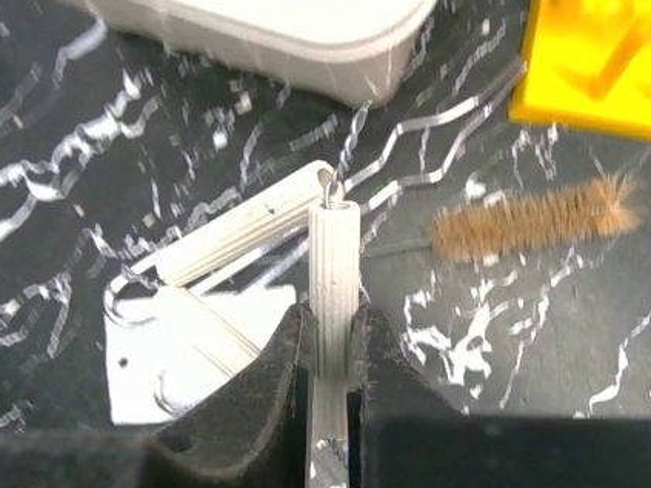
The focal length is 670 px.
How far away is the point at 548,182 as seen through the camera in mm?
316

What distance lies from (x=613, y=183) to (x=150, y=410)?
0.251 metres

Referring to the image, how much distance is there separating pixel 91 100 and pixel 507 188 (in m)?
0.220

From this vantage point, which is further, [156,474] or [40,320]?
[40,320]

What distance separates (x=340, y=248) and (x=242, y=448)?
0.071 meters

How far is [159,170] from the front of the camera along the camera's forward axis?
0.349 meters

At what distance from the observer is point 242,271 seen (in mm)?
336

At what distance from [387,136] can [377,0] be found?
0.146m

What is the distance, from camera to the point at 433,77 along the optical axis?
1.088ft

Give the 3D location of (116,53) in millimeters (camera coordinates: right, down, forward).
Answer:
(-110, -101, 360)

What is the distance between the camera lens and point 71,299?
34.9cm

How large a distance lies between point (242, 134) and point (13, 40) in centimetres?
14.0

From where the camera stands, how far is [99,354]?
34.3 centimetres

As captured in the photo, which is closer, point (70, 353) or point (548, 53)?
point (548, 53)

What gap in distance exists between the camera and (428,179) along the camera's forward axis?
32.6cm

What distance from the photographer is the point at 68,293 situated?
35.0 cm

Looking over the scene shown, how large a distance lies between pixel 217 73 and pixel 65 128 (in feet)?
0.283

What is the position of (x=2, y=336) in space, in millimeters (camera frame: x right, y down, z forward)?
(-165, 47, 353)

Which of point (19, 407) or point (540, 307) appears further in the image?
point (19, 407)

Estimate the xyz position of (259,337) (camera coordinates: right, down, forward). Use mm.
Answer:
(-32, 46, 329)

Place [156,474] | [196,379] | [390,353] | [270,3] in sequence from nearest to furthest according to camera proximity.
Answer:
[156,474] → [390,353] → [270,3] → [196,379]

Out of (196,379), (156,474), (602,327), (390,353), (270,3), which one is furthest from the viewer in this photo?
(196,379)

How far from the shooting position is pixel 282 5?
0.192 meters
